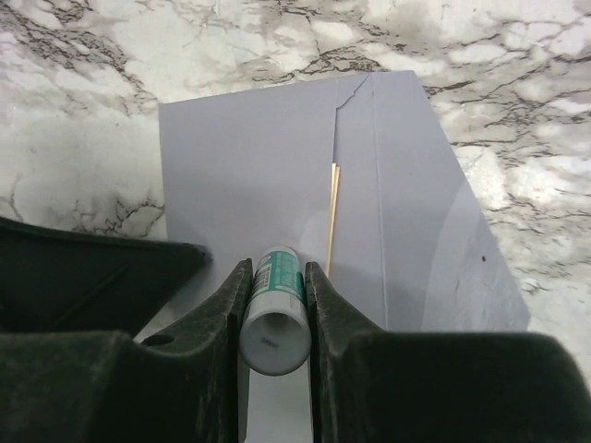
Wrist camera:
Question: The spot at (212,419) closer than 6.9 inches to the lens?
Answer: Yes

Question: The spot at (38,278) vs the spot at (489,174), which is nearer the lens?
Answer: The spot at (38,278)

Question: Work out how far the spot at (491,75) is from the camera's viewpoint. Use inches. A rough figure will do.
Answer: Around 7 inches

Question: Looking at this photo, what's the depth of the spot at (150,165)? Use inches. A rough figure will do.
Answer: Around 8 inches

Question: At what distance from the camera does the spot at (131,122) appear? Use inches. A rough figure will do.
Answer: Around 8 inches

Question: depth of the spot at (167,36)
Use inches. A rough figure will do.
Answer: Around 7 inches

